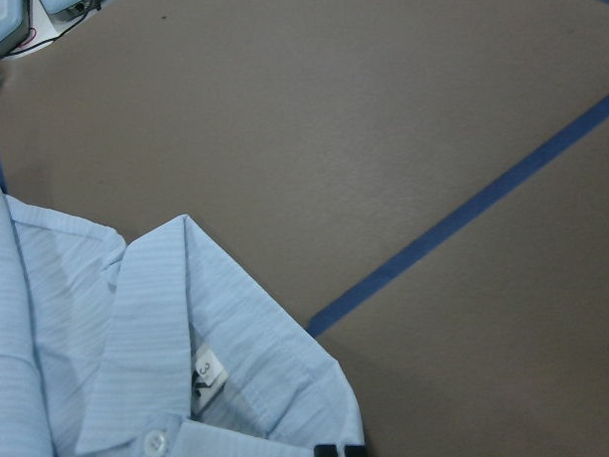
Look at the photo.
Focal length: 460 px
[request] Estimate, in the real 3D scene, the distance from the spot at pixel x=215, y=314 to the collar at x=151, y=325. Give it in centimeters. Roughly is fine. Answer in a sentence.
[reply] Taking depth into account, the spot at pixel x=215, y=314 and the collar at x=151, y=325 are 3 centimeters apart.
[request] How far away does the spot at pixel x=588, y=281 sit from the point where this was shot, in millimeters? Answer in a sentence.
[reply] The distance from the camera to the spot at pixel x=588, y=281 is 204 millimeters.
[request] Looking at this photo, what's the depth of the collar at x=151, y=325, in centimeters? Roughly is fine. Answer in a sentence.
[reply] Relative to the camera, the collar at x=151, y=325 sits at a depth of 24 centimeters.
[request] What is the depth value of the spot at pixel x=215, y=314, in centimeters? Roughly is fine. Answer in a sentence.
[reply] The spot at pixel x=215, y=314 lies at roughly 24 centimeters from the camera.
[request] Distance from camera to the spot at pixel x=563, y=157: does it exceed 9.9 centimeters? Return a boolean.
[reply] true
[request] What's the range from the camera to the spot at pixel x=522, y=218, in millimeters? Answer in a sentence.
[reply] The spot at pixel x=522, y=218 appears at a camera distance of 227 millimeters.
